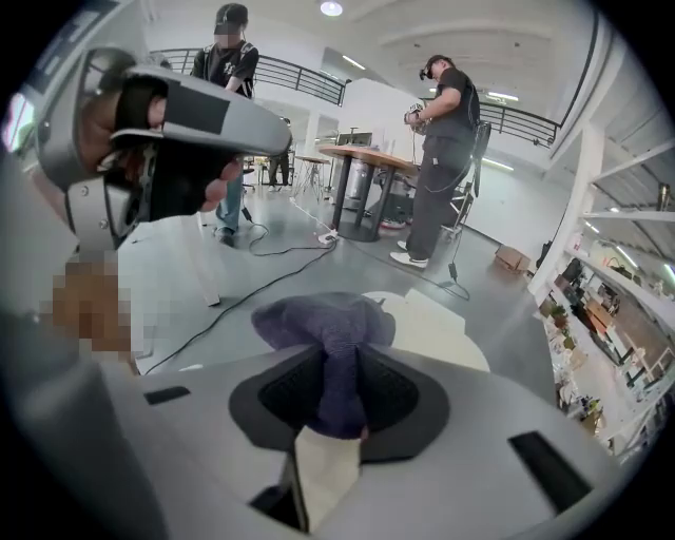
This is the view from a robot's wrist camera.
Prompt: Of the two, point [225, 176] and point [429, 223], which one is farther back? Reply in plain English.
Response: Between point [225, 176] and point [429, 223], the object deeper in the scene is point [429, 223].

Prompt: Of the two, point [382, 129] and point [294, 282], which one is farther back? Reply in plain English.
Response: Between point [382, 129] and point [294, 282], the object deeper in the scene is point [382, 129].

Prompt: Of the two, point [405, 138] and point [429, 143], which one is farther back? Reply in plain English.
Response: Between point [405, 138] and point [429, 143], the object deeper in the scene is point [405, 138].

Prompt: How far back from the lens is point [201, 257]? (in meters) Reply in plain English.
Response: Looking through the camera, point [201, 257] is about 0.473 meters away.

